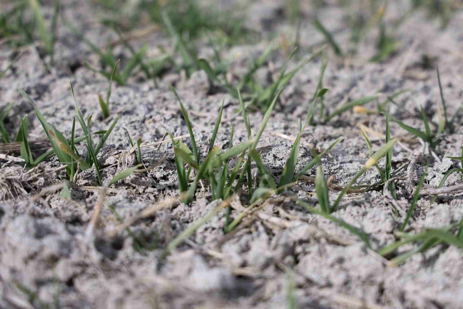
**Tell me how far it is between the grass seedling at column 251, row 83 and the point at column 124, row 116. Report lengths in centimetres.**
11.8

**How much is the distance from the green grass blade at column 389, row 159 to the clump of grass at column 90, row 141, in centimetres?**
22.0

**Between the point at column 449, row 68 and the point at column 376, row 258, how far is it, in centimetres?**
32.1

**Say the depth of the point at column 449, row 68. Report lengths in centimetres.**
59.7

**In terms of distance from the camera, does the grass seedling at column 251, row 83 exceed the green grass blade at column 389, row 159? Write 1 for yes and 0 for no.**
1

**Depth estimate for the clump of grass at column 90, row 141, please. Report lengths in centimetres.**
40.1

